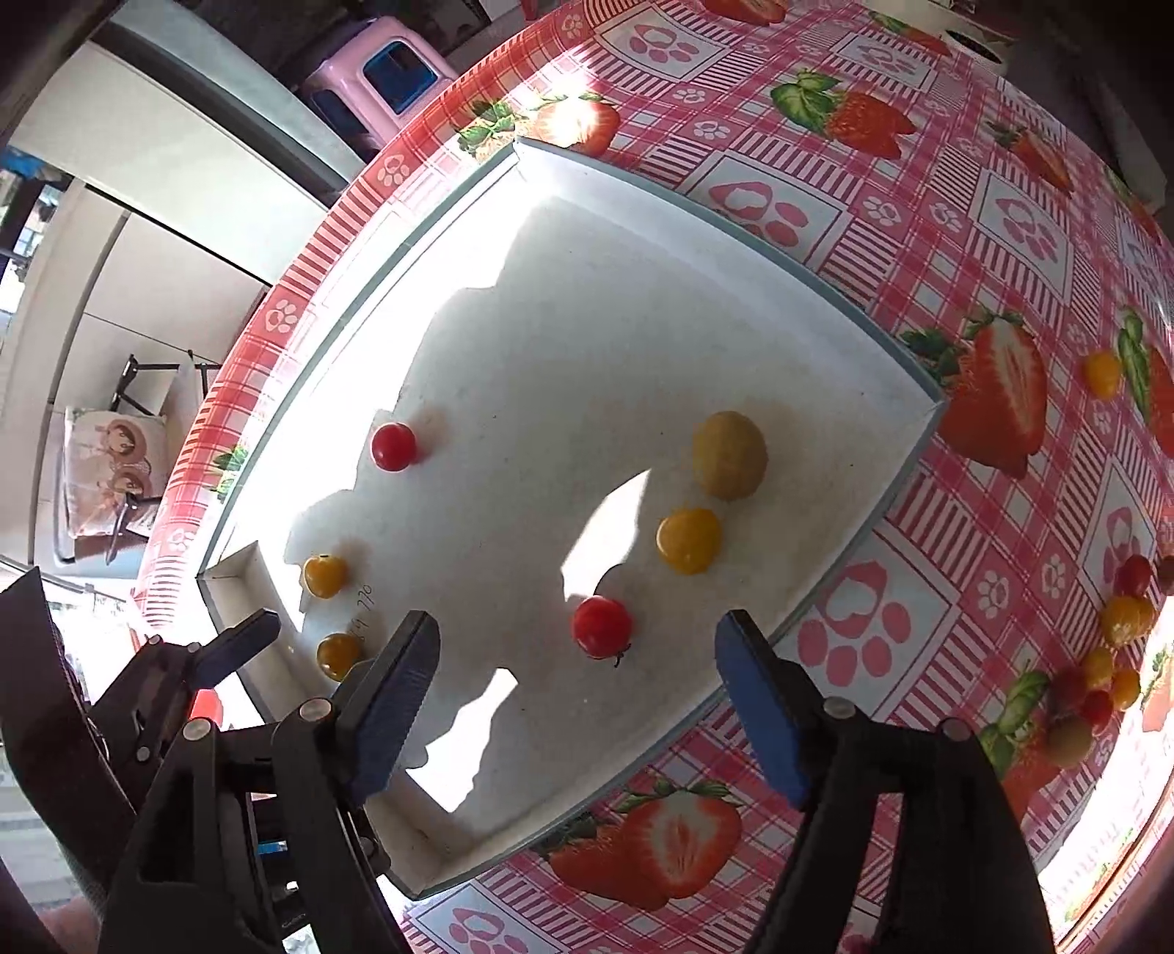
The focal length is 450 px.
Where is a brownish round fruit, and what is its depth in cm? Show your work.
Location: (727, 442)
Edges: (730, 411), (730, 500)
Size in the image = 500 − 411 = 89 px
True size ≈ 2.8 cm
Distance from the camera = focal length × true size / size in the image = 450 × 2.8 / 89 = 14.2 cm
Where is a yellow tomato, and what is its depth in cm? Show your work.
Location: (687, 534)
Edges: (688, 509), (688, 574)
Size in the image = 574 − 509 = 65 px
True size ≈ 2.1 cm
Distance from the camera = focal length × true size / size in the image = 450 × 2.1 / 65 = 14.5 cm
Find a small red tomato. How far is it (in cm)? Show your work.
Location: (601, 624)
Edges: (602, 596), (602, 658)
Size in the image = 658 − 596 = 62 px
True size ≈ 2.1 cm
Distance from the camera = focal length × true size / size in the image = 450 × 2.1 / 62 = 15.2 cm
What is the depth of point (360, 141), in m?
0.91
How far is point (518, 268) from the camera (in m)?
0.19
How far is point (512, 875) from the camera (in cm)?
15.9
